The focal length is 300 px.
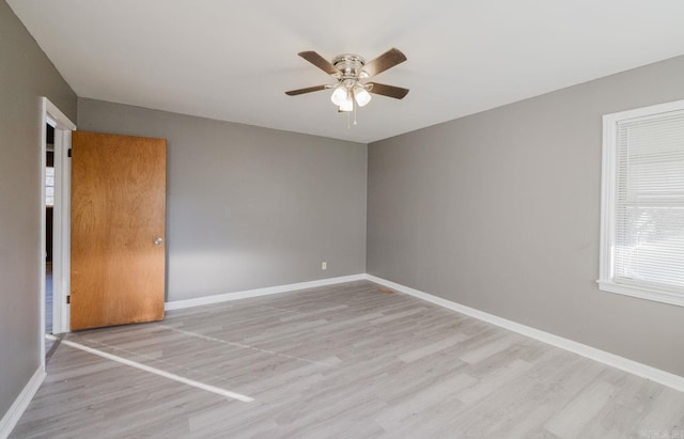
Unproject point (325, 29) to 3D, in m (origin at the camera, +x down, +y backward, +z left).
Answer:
(-1.24, -1.94, 0.11)

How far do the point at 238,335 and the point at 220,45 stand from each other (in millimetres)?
2609

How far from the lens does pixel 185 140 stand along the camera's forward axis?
3797 mm

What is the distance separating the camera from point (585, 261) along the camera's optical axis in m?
2.71

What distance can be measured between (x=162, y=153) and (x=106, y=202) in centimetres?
77

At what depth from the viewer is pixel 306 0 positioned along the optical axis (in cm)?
168

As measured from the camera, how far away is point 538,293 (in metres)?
3.04

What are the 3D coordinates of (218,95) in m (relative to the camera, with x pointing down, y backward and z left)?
(-1.30, -3.12, 1.30)

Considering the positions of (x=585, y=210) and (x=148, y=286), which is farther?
(x=148, y=286)

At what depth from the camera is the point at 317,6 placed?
1.74 meters

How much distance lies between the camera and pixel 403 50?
2211 millimetres

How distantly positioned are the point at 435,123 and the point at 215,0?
306cm

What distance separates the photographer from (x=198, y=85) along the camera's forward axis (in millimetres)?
2879

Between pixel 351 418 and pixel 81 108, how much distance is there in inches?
161

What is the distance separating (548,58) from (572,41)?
0.24 m

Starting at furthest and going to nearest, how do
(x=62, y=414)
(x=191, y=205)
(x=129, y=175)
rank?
(x=191, y=205)
(x=129, y=175)
(x=62, y=414)

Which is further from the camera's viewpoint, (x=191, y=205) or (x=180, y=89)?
(x=191, y=205)

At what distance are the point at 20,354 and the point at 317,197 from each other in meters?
3.61

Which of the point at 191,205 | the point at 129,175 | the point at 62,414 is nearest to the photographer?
the point at 62,414

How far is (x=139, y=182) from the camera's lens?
3293mm

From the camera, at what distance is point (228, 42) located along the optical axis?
2113mm

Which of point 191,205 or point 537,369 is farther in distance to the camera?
point 191,205

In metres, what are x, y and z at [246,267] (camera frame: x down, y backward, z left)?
(0.69, -4.26, 1.37)
